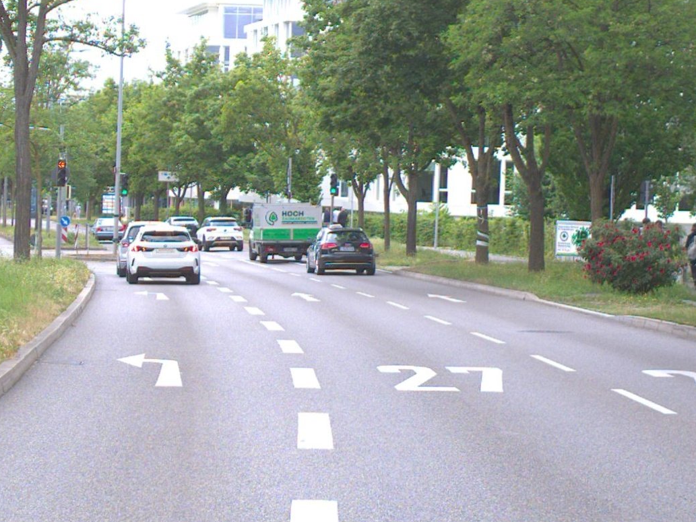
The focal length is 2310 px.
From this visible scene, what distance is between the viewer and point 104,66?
67253 mm

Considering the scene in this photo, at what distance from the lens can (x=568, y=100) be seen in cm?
4998

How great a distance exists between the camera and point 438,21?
187ft

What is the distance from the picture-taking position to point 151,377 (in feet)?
74.8

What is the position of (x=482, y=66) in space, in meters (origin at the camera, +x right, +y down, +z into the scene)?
(3.28, -4.70, 56.30)

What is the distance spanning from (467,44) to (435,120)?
799 centimetres

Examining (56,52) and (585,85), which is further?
(56,52)

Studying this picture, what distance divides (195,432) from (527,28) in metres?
40.2

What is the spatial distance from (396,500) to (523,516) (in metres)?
0.95

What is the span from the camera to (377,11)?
226 feet

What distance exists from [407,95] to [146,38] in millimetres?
6828

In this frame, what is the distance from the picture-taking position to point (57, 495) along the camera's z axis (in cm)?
1278

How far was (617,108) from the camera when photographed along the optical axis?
51.9 meters

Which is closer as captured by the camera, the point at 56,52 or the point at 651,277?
the point at 651,277

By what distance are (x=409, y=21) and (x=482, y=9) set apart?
3.26 metres

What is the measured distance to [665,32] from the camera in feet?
159

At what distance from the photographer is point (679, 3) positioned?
49393 millimetres

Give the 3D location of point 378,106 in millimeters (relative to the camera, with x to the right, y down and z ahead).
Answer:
(913, -4675, 70275)

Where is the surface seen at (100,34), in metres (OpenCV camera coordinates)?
(-6.09, -5.54, 56.66)

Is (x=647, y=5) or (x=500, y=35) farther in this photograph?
(x=647, y=5)

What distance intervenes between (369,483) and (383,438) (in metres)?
2.80
